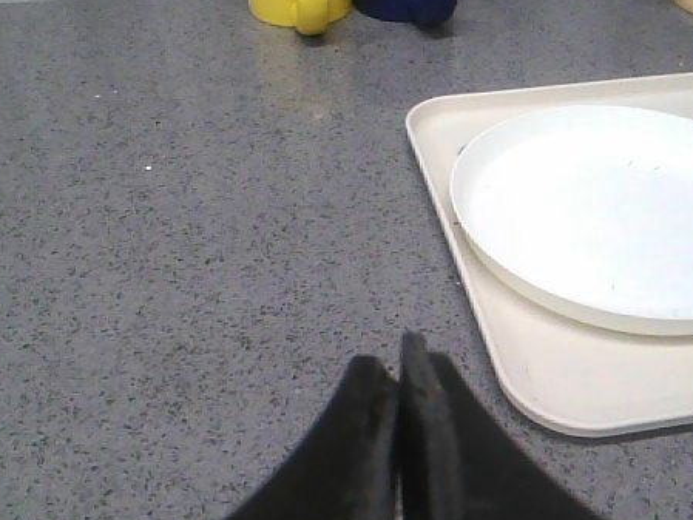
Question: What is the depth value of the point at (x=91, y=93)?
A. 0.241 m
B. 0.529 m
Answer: B

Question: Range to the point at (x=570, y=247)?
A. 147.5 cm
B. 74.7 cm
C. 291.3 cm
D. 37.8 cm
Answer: D

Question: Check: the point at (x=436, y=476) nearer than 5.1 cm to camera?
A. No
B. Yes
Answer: A

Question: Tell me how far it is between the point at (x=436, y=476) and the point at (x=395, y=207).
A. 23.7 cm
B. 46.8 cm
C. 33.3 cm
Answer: C

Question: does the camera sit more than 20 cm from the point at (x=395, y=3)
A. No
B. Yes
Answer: B

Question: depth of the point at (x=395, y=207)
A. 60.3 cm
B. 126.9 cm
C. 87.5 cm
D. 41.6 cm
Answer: D

